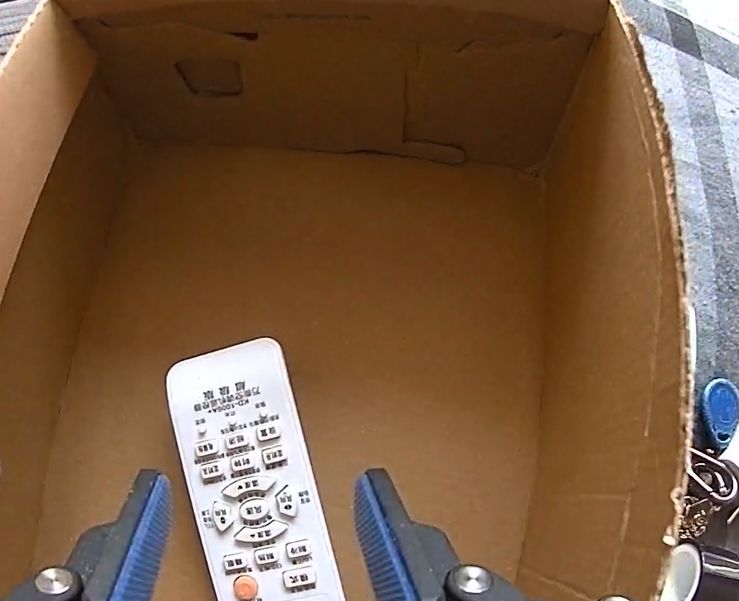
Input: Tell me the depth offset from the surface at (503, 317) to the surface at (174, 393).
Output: -0.039 meters.
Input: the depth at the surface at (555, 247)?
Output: 0.212 meters.
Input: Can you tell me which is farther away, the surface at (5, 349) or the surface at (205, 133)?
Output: The surface at (205, 133).
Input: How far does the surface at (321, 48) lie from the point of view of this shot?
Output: 0.186 meters.
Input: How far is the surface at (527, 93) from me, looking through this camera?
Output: 0.193 meters.
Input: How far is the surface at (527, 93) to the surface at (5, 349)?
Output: 0.229 meters.
